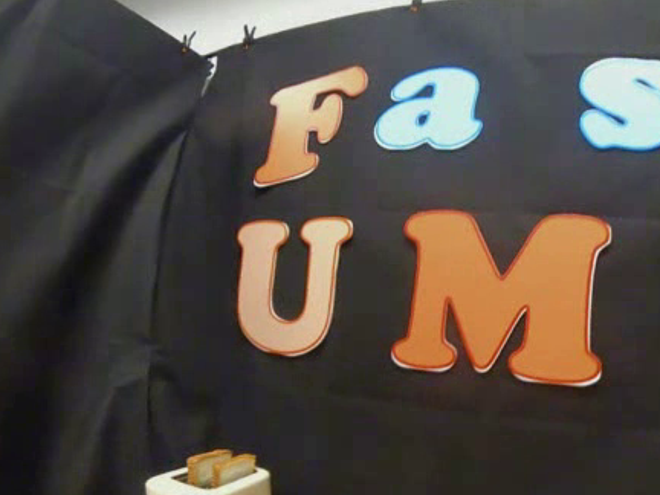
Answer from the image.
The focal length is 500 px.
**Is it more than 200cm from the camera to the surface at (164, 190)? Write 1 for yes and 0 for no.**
0

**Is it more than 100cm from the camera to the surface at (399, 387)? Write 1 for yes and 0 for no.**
0

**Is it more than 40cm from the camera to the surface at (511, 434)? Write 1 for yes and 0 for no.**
1

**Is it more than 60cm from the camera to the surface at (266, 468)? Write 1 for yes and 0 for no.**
1

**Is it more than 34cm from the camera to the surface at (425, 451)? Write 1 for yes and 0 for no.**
1

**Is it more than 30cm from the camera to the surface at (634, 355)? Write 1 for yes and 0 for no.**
1

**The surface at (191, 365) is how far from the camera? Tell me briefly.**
The surface at (191, 365) is at a depth of 109.3cm.

